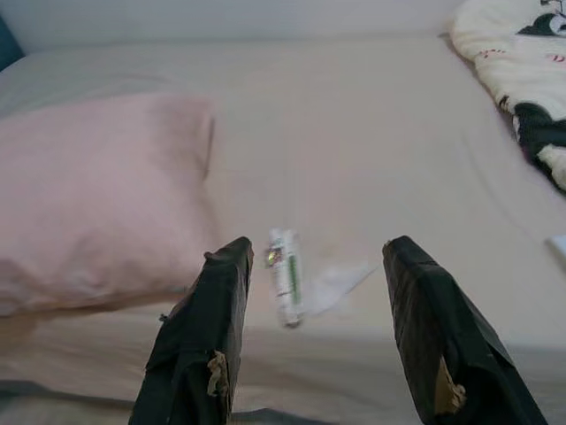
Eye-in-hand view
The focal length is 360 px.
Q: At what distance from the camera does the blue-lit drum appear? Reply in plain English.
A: This photo doesn't show any blue-lit drum.
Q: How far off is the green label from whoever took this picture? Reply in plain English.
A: The camera is 44.9 centimeters from the green label.
